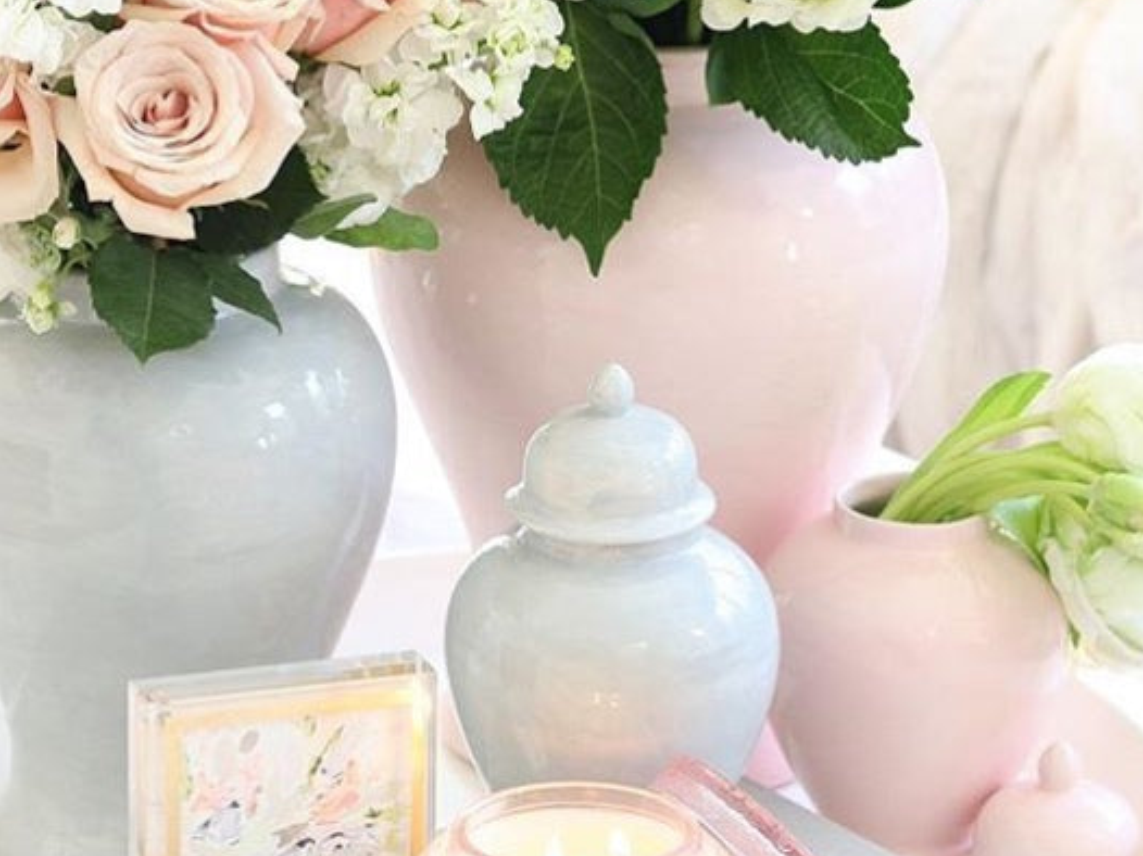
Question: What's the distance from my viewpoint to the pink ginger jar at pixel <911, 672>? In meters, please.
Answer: ~1.78 m

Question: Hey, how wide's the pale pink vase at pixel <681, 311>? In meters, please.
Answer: ~0.24 m

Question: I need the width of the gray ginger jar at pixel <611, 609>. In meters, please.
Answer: ~0.13 m

